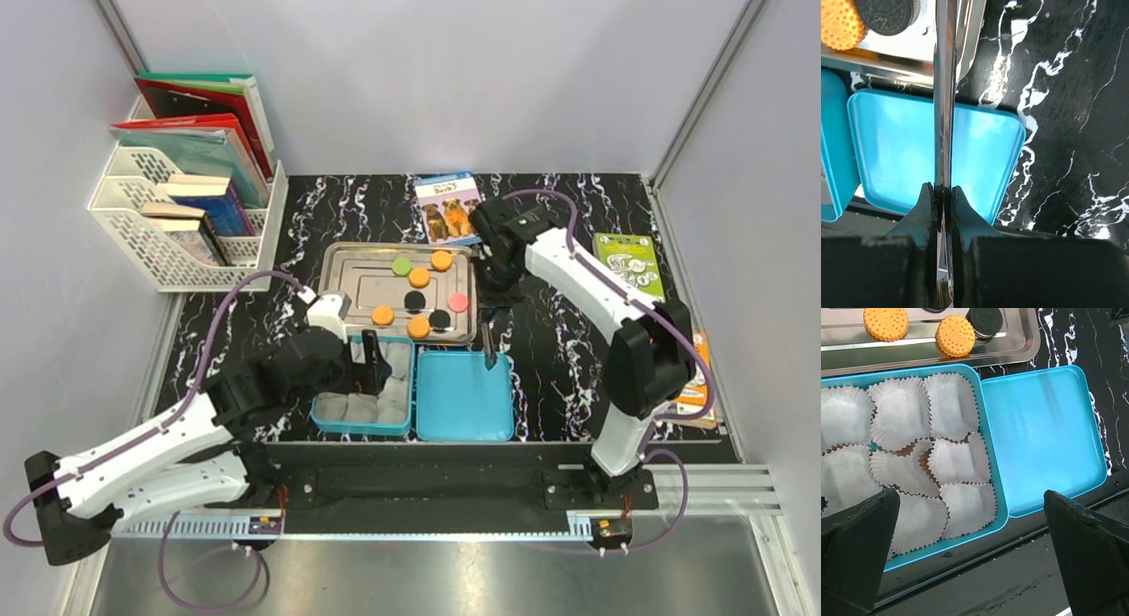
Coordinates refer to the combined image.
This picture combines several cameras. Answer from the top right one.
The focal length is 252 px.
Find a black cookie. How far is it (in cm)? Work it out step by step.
Position in the image: (887, 13)
Opposite edges: (861, 18), (916, 18)
Size in pixels = 916 − 861 = 55 px
Actual size ≈ 4.5 cm
Depth = focal length × actual size ÷ size in pixels = 252 × 4.5 ÷ 55 = 20.6 cm
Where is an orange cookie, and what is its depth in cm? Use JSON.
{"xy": [835, 22], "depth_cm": 20.8}
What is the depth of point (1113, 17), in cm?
18.4
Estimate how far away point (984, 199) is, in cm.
32.8
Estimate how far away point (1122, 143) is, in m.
0.247
